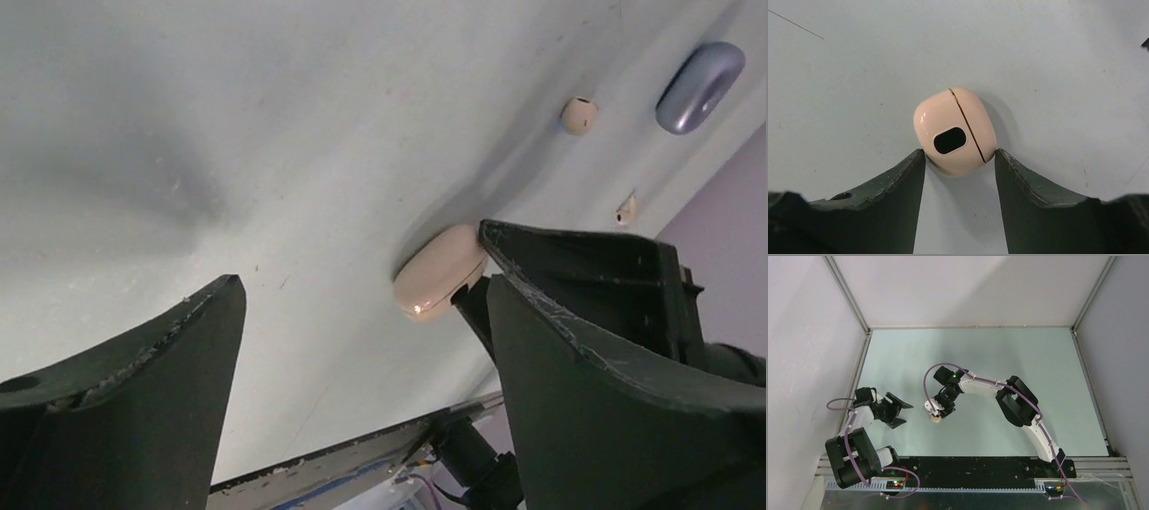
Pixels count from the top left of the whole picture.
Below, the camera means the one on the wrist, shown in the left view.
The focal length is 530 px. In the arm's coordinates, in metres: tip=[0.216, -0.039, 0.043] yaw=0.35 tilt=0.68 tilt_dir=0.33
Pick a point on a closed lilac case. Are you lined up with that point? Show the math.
Closed lilac case: pixel (702, 85)
Spot straight below the gripper: (294, 209)
Error right in the image ≈ 0.287 m
Error up in the image ≈ -0.074 m, after correcting for the viewing angle (in raw pixels, the point is above the landing spot)
Image right, in the arm's axes = (cos(yaw), sin(yaw)) = (cos(0.35), sin(0.35)) = (0.939, 0.343)
Image up, in the arm's axes = (-sin(yaw), cos(yaw)) = (-0.343, 0.939)
Move = error right * image right + error up * image up = 0.287 * (0.939, 0.343) + (-0.074) * (-0.343, 0.939) = (0.295, 0.029) m
New position = tip + move = (0.216, -0.039) + (0.295, 0.029) = (0.511, -0.010) m
Length of the move = sqrt(0.295^2 + 0.029^2) = 0.296 m
Lined up (within 0.02 m)? 0.296 >= 0.02, so no
